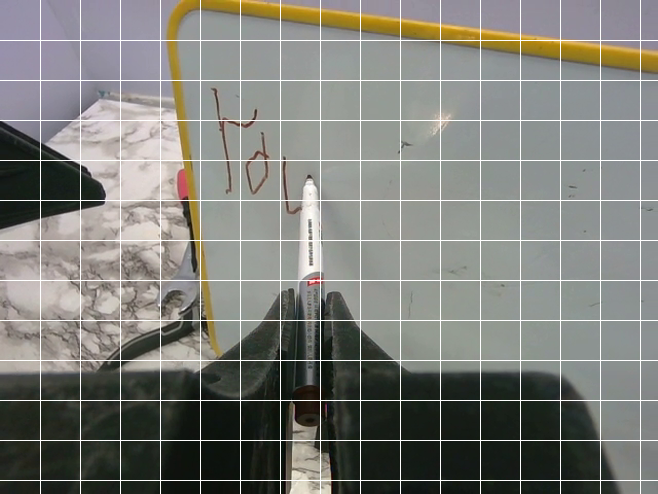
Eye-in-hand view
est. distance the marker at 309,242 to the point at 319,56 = 3.3 inches.
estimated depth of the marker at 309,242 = 6.5 inches.
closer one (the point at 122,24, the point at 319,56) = The point at 319,56.
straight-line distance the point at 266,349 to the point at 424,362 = 6.8 inches.
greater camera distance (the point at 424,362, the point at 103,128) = The point at 103,128.
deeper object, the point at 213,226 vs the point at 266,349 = The point at 213,226.
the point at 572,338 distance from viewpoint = 7.5 inches.
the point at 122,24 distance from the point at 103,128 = 6.3 inches.
